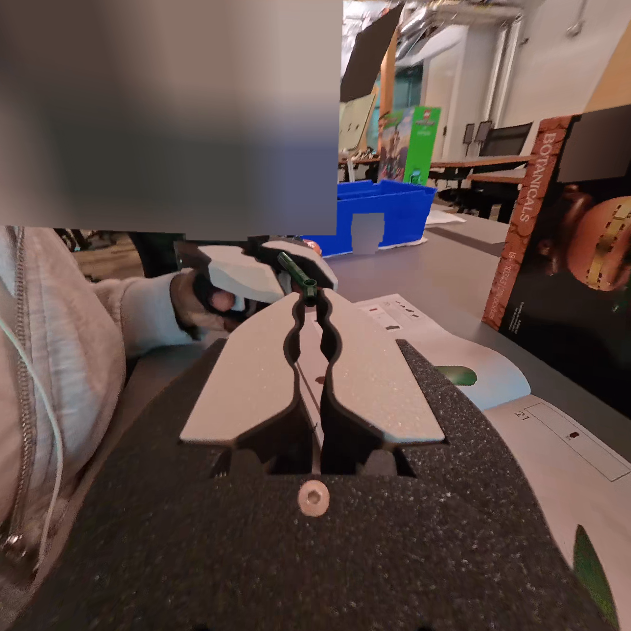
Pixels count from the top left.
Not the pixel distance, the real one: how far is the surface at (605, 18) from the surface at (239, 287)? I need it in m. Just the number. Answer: 5.770
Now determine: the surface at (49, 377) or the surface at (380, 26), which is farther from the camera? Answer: surface at (380, 26)
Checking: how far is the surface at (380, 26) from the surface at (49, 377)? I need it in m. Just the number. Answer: 1.378
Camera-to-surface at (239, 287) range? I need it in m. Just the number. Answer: 0.149
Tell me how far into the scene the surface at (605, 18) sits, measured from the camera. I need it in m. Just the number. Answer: 3.135
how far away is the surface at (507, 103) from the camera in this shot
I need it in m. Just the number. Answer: 4.380
